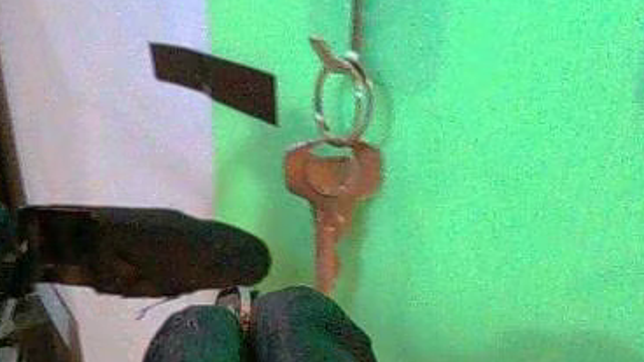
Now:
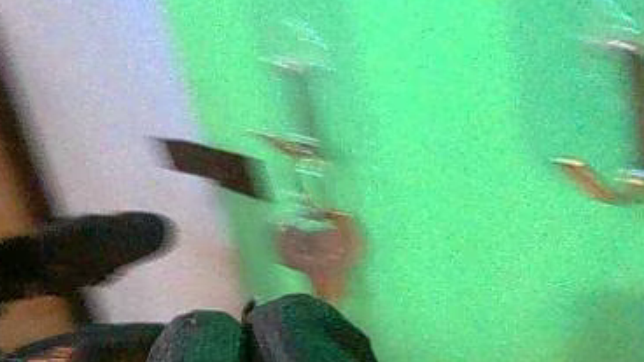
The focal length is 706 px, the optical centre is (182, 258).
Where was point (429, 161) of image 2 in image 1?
[504, 95]
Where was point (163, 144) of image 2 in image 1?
[160, 49]
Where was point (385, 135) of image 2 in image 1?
[454, 60]
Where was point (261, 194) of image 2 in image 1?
[268, 116]
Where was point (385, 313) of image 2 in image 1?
[394, 259]
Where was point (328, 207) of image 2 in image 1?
[354, 134]
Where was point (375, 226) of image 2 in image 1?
[409, 162]
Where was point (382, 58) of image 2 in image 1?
out of view
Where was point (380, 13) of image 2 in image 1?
out of view
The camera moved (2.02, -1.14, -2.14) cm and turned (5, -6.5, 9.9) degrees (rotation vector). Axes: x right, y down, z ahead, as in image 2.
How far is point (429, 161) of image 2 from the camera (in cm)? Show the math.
Match in image 1: (504, 95)
Lens distortion: small
Corrected for the turn = (504, 95) rotated by (-5, 6.5, -9.9) degrees = (569, 89)
Parallax in x = 569 - 429 = 140 px
Pixels from centre = 569 - 182 = 387 px
Depth = (focal length · move right - pixels from centre · move ahead) / parallax = (706 · 2.02 - 387 · (-2.14)) / 140 = (1426.12 - (-828.18)) / 140 = 2254.3 / 140 = 16.1 cm
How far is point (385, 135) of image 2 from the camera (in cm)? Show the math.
Match in image 1: (454, 60)
Lens distortion: small
Corrected for the turn = (454, 60) rotated by (-5, 6.5, -9.9) degrees = (508, 65)
Parallax in x = 508 - 385 = 123 px
Pixels from centre = 508 - 182 = 326 px
Depth = (focal length · move right - pixels from centre · move ahead) / parallax = (706 · 2.02 - 326 · (-2.14)) / 123 = (1426.12 - (-697.64)) / 123 = 2123.76 / 123 = 17.3 cm
